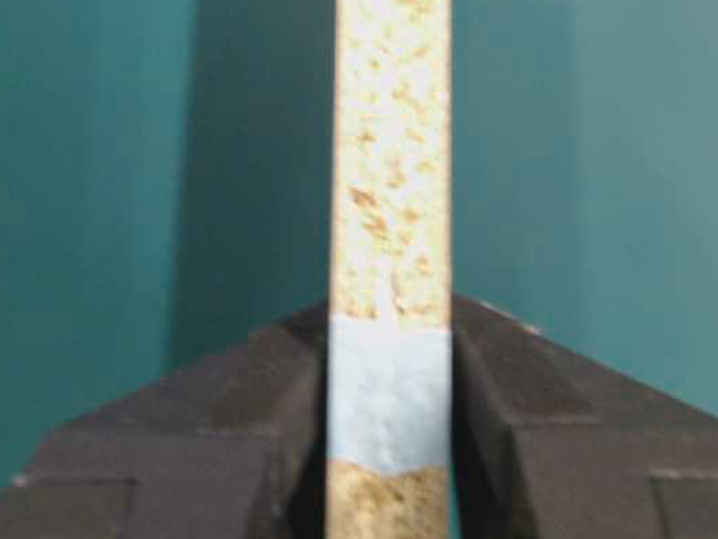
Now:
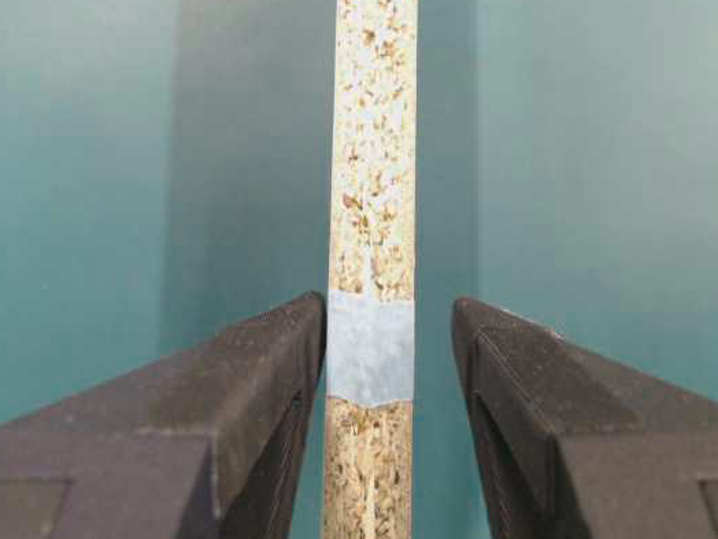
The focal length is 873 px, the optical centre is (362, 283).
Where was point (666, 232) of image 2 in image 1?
out of view
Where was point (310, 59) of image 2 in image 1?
out of view
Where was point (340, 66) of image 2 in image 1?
moved
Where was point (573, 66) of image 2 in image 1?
out of view
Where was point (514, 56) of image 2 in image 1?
out of view
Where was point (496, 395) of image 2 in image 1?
on the gripper
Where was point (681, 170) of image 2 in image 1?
out of view
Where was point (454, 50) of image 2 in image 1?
out of view
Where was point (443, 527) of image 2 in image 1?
out of view
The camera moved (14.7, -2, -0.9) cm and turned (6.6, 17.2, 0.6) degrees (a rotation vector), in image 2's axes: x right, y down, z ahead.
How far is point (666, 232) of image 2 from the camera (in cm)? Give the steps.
In image 1: out of view, so can't triangulate
Depth ≈ 20.4 cm
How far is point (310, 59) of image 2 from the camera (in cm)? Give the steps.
In image 1: out of view, so can't triangulate
Depth ≈ 20.8 cm
